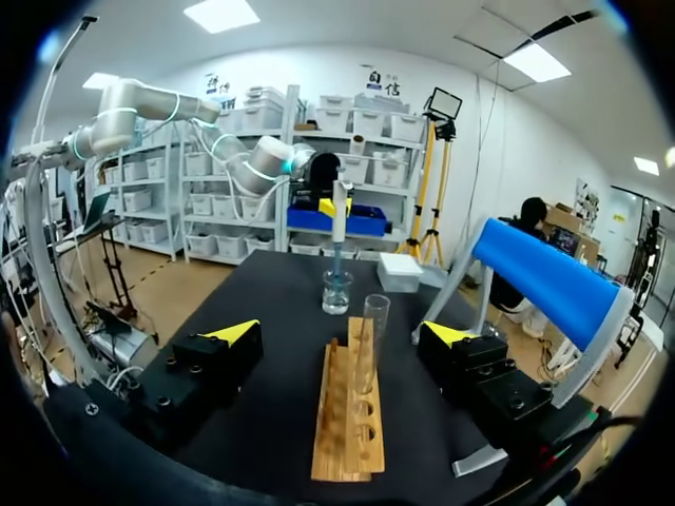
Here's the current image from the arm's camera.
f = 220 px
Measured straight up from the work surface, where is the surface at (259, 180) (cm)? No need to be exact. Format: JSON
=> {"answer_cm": 26}
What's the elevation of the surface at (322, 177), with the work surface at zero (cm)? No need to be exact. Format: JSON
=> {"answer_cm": 28}
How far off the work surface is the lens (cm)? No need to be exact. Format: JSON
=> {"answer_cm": 30}
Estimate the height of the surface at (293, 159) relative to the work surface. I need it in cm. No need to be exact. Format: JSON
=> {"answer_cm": 32}
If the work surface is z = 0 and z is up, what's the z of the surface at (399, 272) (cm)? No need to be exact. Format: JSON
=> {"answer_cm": 6}
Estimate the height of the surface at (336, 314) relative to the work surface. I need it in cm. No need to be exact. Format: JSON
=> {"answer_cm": 0}
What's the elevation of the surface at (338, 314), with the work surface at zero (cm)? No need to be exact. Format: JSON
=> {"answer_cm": 0}
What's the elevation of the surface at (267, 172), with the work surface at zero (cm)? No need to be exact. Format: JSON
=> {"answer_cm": 29}
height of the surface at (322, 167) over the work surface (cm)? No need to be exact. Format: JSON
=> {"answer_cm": 31}
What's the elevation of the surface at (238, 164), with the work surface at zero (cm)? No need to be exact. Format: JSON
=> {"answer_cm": 31}
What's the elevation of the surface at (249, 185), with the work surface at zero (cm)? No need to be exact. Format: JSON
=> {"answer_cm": 25}
